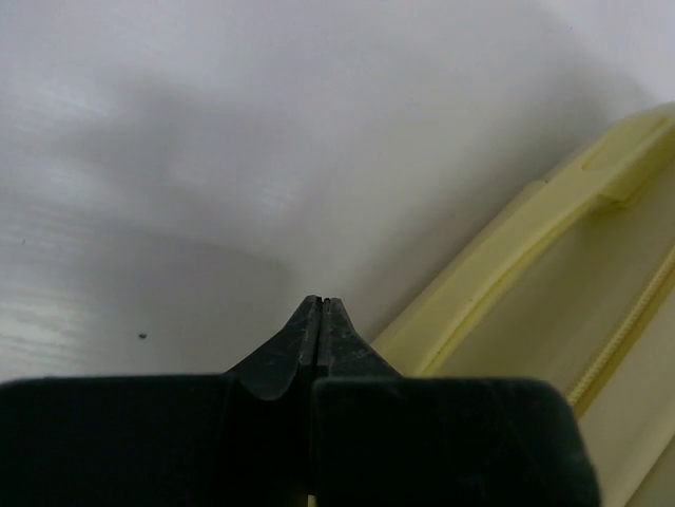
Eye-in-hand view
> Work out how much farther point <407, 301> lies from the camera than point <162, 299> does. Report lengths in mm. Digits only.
55
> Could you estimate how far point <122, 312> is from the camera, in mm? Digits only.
162
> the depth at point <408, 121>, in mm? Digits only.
195
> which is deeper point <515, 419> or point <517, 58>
point <517, 58>
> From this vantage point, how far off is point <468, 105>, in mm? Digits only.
208
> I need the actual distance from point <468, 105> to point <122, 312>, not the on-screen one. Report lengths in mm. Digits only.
186
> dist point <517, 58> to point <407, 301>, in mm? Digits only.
140
